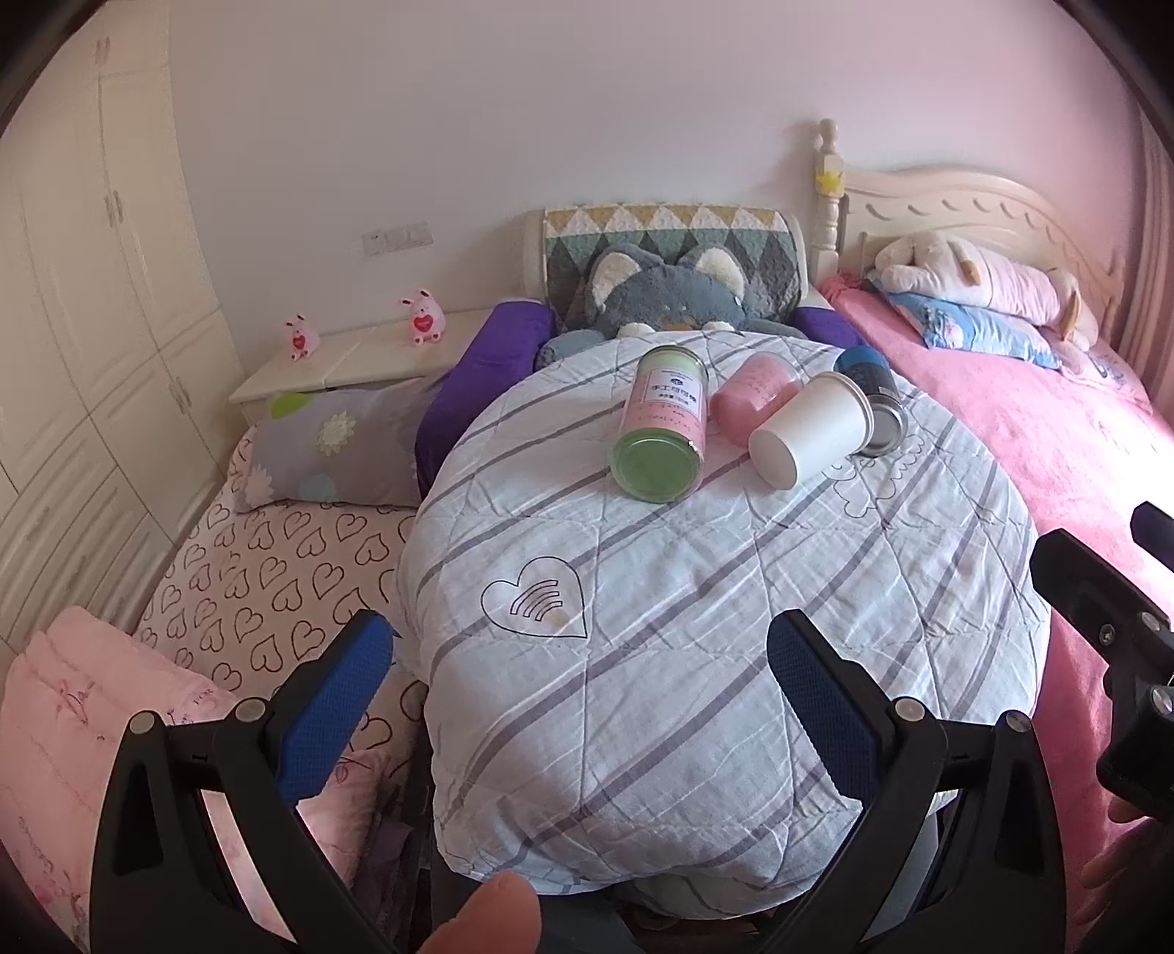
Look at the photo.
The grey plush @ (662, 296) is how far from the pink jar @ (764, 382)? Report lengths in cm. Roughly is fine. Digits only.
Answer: 69
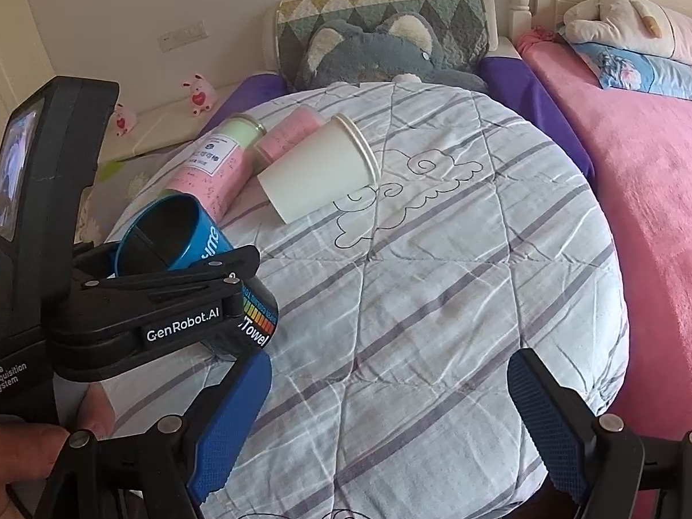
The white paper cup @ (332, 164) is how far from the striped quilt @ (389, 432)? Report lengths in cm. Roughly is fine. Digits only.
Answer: 21
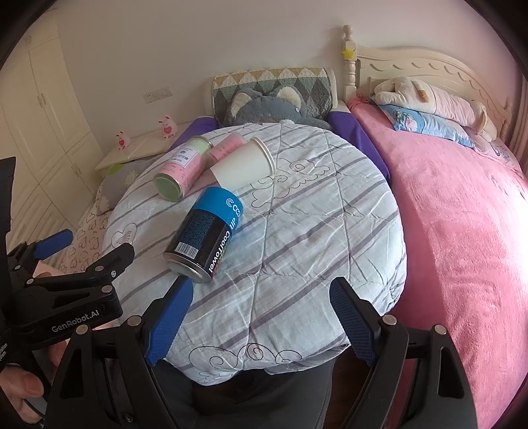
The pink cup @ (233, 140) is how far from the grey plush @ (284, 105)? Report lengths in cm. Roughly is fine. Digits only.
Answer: 70
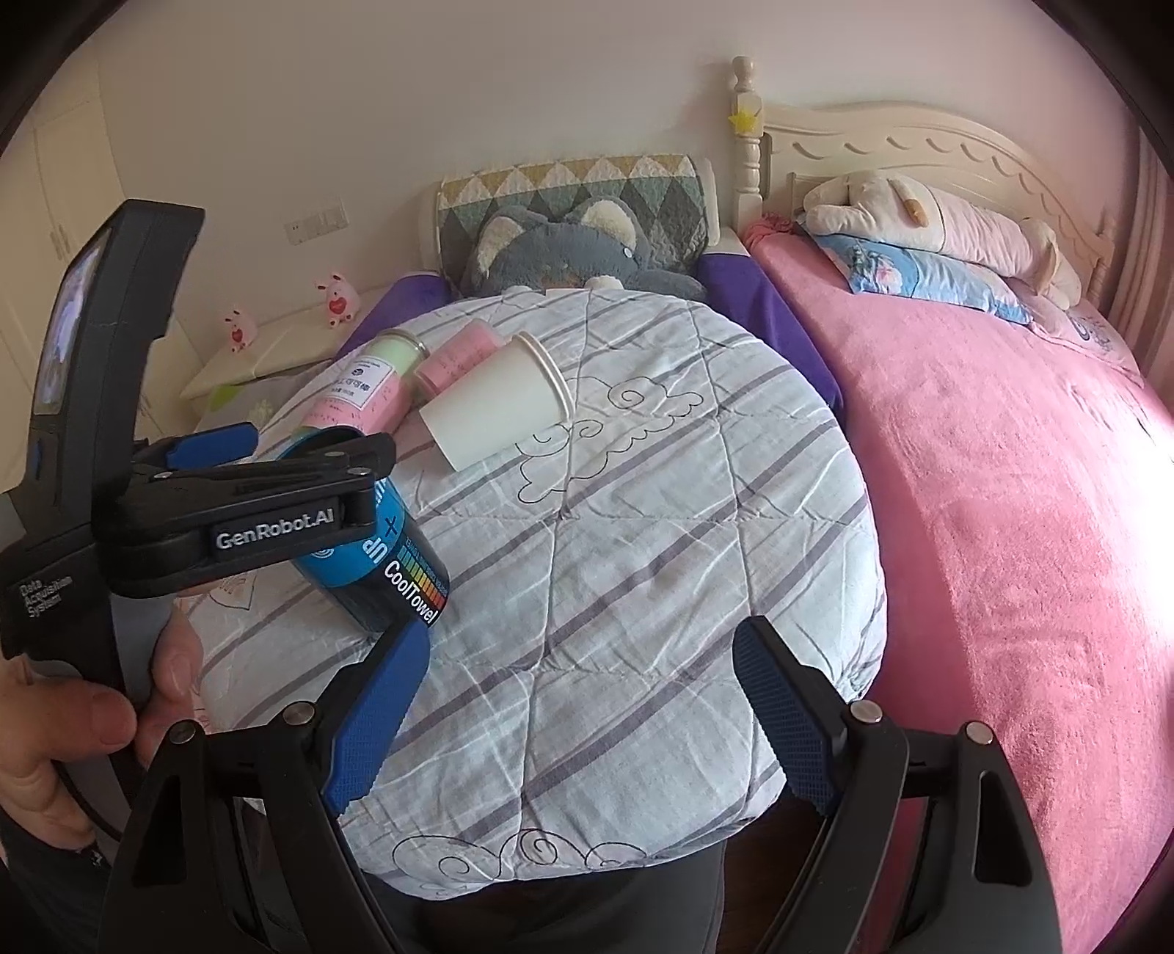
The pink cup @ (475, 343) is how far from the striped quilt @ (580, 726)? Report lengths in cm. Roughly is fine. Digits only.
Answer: 28
